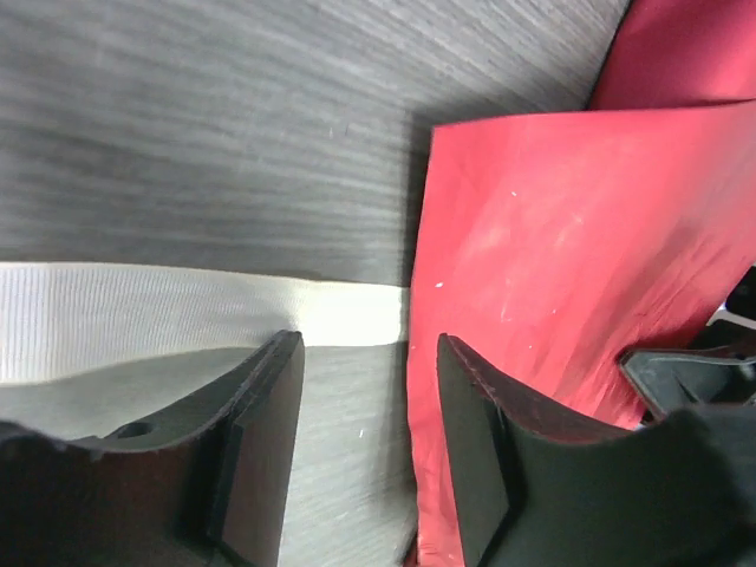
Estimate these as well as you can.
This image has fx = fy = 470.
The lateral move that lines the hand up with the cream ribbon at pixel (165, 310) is 5.2 centimeters left.
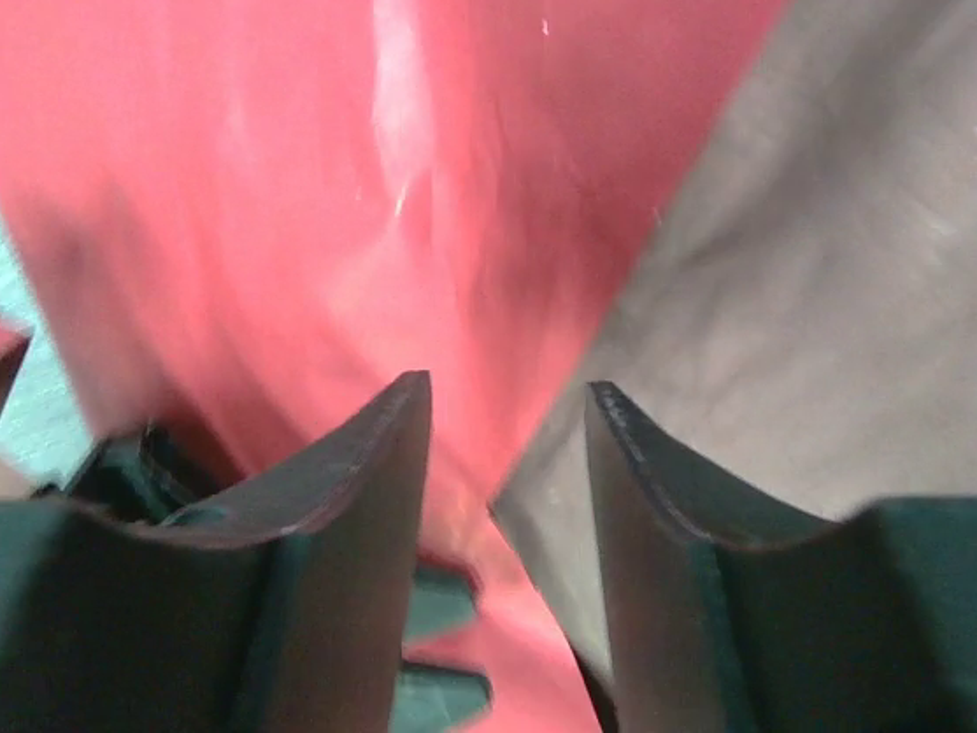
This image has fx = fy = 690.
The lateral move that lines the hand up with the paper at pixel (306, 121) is 5.8 centimeters left.
